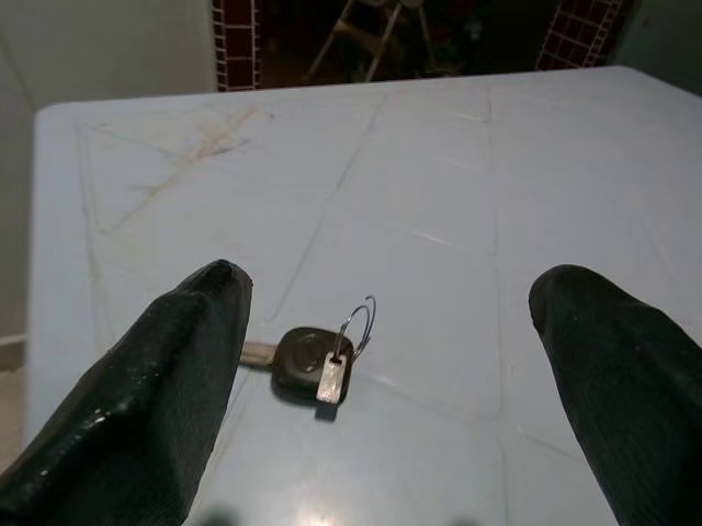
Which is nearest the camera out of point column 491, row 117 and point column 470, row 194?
point column 470, row 194
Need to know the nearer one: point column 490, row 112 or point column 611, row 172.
point column 611, row 172
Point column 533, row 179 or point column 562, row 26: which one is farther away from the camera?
point column 562, row 26
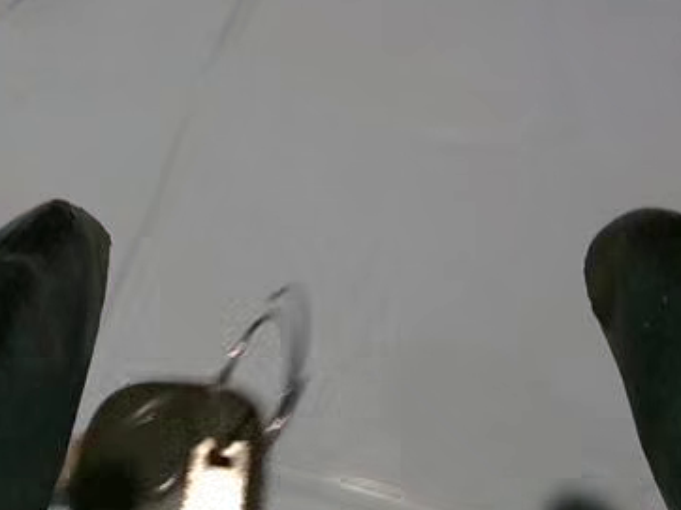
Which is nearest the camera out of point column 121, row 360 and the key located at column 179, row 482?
key located at column 179, row 482
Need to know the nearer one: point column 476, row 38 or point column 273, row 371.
point column 273, row 371
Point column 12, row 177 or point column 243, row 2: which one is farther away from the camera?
point column 243, row 2
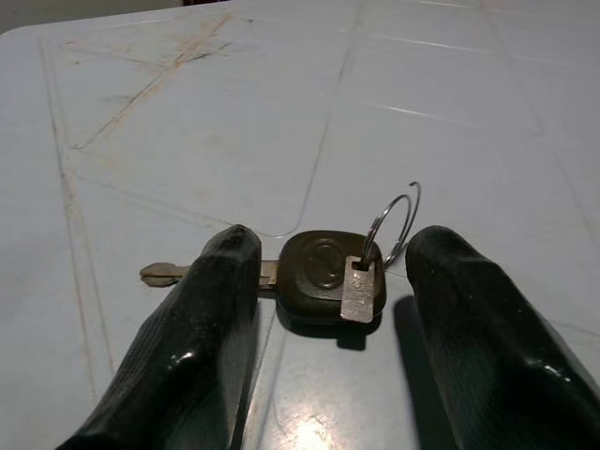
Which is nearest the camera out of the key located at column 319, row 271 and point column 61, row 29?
key located at column 319, row 271
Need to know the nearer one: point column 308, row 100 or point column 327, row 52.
point column 308, row 100
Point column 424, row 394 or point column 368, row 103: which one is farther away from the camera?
point column 368, row 103
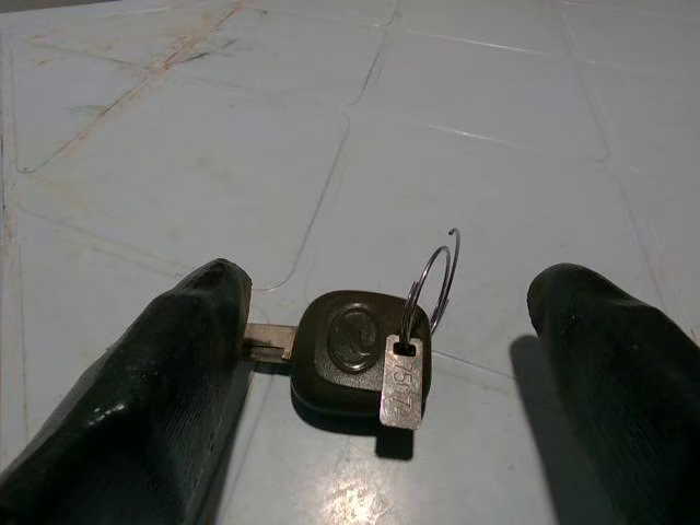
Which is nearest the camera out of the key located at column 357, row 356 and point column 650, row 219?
key located at column 357, row 356
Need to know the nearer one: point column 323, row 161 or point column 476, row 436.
point column 476, row 436
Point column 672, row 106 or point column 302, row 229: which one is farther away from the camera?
point column 672, row 106
